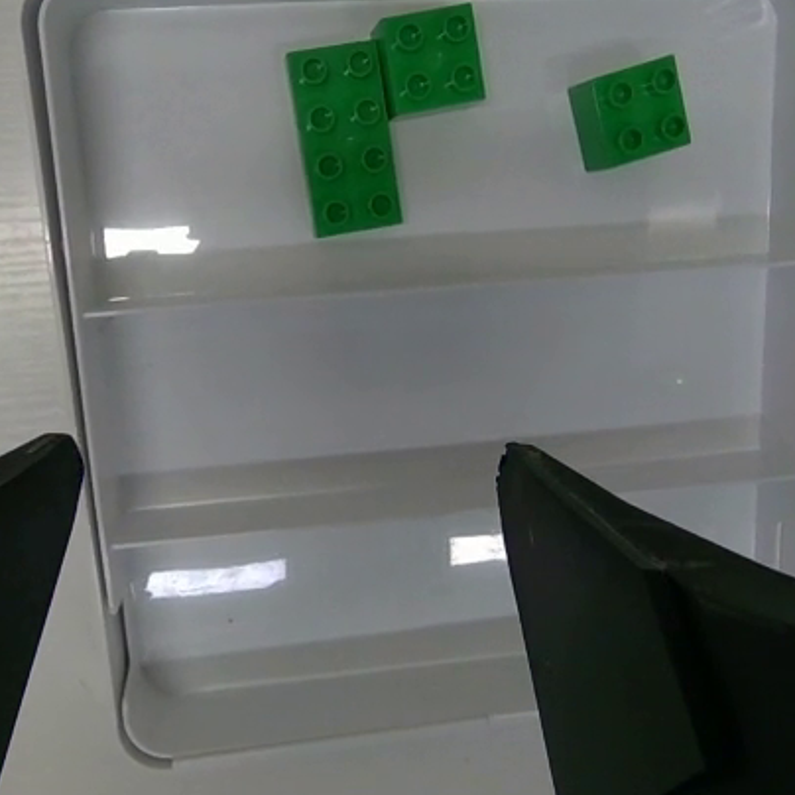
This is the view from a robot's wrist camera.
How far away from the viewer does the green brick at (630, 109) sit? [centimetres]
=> 26.8
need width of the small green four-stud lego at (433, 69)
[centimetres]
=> 3.3
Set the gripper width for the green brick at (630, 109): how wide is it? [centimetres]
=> 3.6
